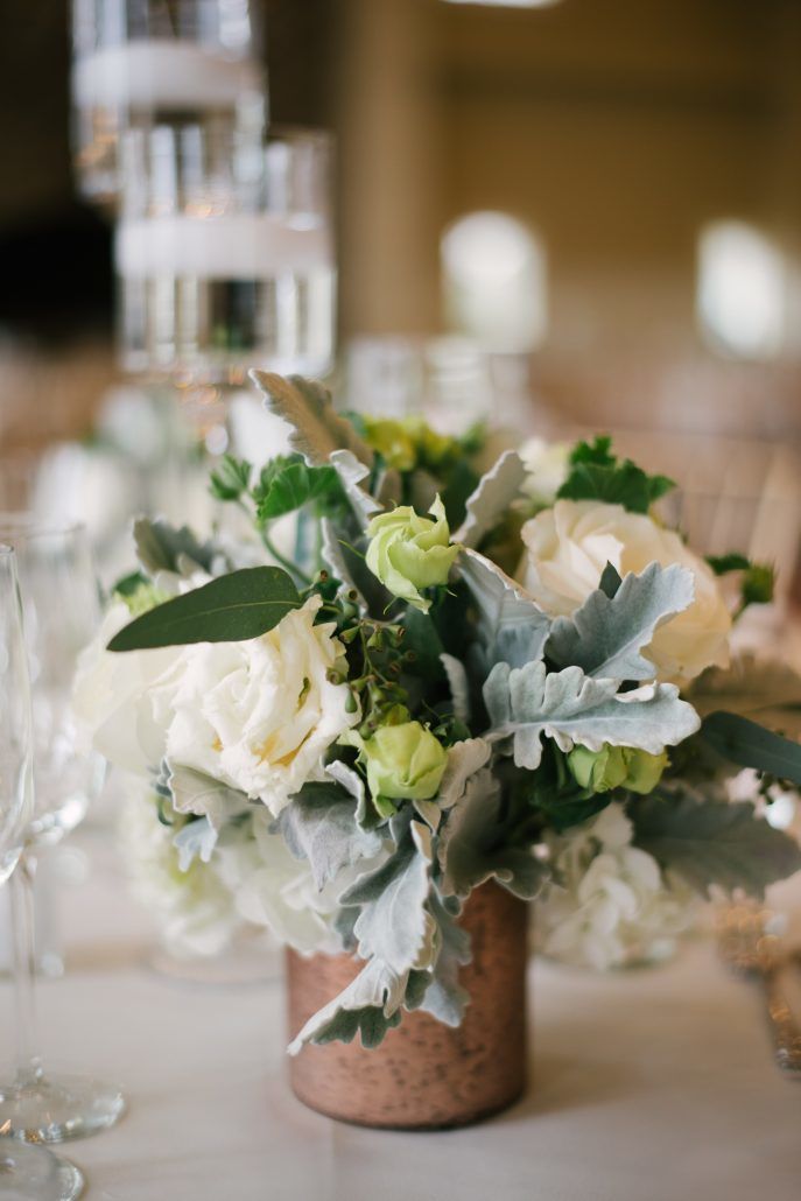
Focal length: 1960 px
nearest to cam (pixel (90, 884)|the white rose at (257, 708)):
white rose at (257, 708)
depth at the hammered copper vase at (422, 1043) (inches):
32.2
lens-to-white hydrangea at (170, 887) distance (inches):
34.2
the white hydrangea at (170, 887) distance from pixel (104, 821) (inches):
12.9
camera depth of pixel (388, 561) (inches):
28.9
